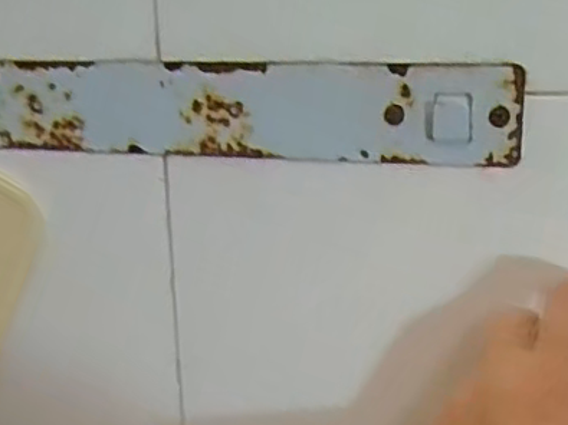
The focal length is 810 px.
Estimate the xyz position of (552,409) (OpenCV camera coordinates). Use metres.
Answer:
(0.111, 0.082, 0.328)

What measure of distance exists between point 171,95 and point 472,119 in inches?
6.01

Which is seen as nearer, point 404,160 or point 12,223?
point 404,160

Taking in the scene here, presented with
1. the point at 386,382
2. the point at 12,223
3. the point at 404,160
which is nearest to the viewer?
the point at 404,160

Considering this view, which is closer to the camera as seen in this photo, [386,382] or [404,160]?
[404,160]

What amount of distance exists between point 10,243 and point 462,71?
0.285m

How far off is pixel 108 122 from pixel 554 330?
0.251m

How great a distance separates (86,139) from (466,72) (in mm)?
206

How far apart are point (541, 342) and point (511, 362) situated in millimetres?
16

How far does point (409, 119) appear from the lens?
0.388m

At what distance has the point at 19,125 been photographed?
45.7cm

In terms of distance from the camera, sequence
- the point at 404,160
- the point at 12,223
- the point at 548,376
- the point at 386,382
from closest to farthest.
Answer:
1. the point at 548,376
2. the point at 404,160
3. the point at 386,382
4. the point at 12,223

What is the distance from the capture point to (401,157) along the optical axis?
0.395 m

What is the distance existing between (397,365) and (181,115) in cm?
17.4

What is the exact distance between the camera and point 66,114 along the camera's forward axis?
44.7 cm

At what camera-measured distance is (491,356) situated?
13.89 inches

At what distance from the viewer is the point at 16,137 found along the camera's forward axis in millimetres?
459

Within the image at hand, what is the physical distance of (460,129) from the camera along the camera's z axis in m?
0.381

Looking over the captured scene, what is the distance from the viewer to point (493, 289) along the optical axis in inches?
15.84

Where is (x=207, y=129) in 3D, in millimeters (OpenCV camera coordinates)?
(-39, -42, 423)

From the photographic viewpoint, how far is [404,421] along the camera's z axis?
16.98 inches

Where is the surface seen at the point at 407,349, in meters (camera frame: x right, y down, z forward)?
(0.066, 0.073, 0.428)
